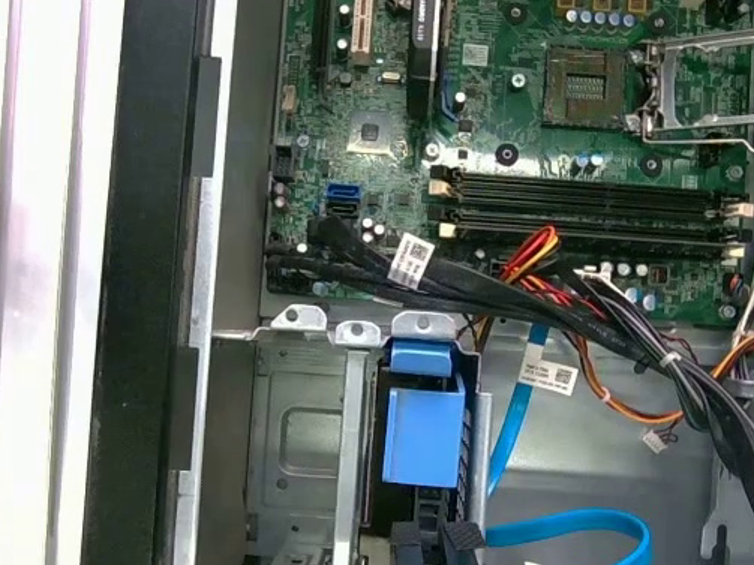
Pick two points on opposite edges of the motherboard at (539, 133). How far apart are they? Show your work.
True size ~ 23.0 cm
Endpoints: (276, 124), (738, 140)
Apparent size = sqrt((738 - 276)**2 + (140 - 124)**2) = 462 px
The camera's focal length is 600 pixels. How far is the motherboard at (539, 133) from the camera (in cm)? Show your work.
Depth = focal length * true size / apparent size = 600 * 23.0 / 462 = 29.9 cm
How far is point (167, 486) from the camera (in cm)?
15.1
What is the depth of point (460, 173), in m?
0.295
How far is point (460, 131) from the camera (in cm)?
30.7
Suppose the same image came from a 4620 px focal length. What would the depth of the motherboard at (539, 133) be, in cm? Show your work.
Depth = focal length * true size / apparent size = 4620 * 23.0 / 462 = 230.0 cm
